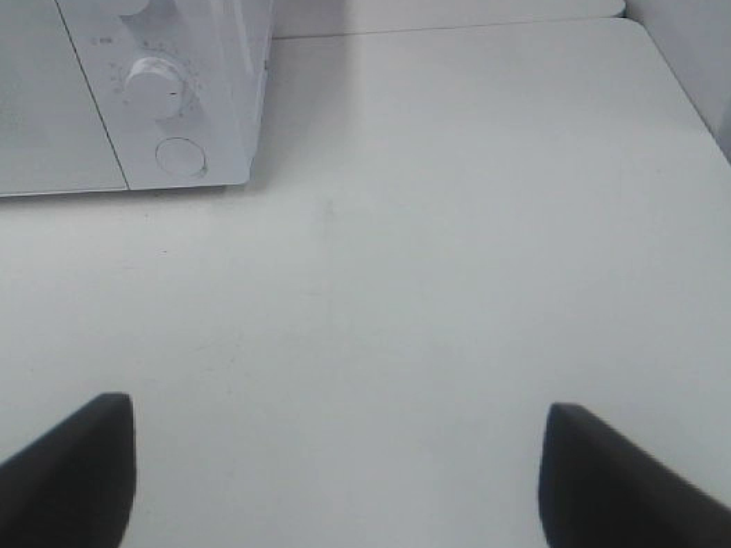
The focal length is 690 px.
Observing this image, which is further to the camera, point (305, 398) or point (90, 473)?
point (305, 398)

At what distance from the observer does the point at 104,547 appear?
103 millimetres

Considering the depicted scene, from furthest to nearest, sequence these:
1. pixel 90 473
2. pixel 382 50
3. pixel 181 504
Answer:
pixel 382 50, pixel 181 504, pixel 90 473

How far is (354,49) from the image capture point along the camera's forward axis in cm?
66.3

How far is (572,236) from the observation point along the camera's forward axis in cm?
48.3

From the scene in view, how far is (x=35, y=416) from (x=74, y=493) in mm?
358

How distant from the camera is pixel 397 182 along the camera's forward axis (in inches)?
20.88

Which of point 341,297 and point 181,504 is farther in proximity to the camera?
point 341,297

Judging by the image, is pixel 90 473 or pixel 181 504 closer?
pixel 90 473

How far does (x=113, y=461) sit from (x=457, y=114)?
0.52m

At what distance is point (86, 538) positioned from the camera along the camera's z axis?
9.5 cm

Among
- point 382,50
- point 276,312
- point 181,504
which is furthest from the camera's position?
point 382,50

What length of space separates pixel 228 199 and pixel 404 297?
0.548 ft

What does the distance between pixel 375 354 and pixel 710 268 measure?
0.23 m

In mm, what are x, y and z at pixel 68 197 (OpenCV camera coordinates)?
(-231, -59, 536)

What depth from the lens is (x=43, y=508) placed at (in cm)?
7.9

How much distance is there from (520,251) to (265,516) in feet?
0.79

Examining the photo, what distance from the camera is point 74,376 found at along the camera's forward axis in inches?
16.64

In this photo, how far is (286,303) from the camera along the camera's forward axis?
45.5cm

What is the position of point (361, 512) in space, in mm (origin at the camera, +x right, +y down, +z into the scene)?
(-2, 122, 358)

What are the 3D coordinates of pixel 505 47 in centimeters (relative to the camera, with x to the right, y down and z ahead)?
(13.0, -21.0, 64.9)

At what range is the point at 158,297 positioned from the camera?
0.46 meters

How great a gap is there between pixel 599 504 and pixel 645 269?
0.39m
